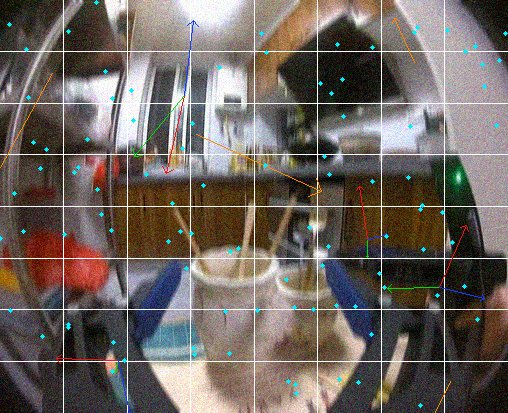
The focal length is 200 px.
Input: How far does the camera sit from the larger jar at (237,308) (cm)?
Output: 14.5
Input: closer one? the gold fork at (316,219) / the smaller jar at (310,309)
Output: smaller jar
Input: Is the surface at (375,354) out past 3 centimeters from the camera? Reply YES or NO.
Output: YES
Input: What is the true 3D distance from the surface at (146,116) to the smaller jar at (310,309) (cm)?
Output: 236.5
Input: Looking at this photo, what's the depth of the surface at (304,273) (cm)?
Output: 24.1
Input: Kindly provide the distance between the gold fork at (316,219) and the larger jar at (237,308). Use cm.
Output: 17.4
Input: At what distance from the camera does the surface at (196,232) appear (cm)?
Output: 152.7
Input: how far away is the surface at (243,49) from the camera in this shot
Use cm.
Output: 178.1
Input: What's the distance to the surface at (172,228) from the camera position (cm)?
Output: 145.0
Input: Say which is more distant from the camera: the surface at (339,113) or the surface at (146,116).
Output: surface at (146,116)
